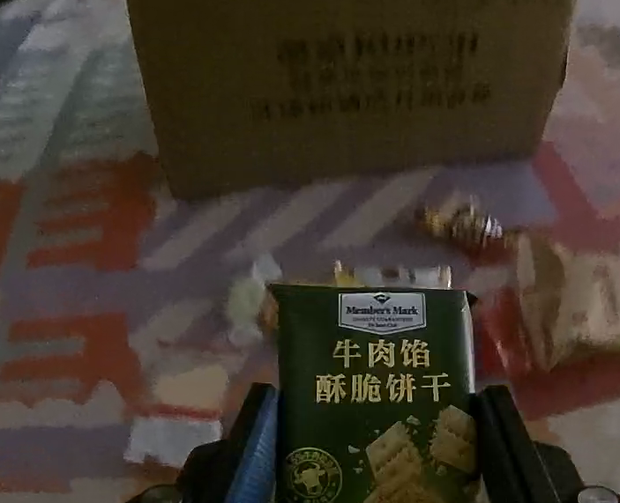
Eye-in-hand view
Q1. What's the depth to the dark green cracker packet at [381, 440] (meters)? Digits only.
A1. 0.112

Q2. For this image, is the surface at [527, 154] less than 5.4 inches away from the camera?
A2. No

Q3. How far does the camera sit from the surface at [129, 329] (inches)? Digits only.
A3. 10.1

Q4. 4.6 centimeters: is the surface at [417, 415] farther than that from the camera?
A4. Yes

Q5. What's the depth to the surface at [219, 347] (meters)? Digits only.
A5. 0.247

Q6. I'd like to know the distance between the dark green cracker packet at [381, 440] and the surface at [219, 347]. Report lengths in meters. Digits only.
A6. 0.148

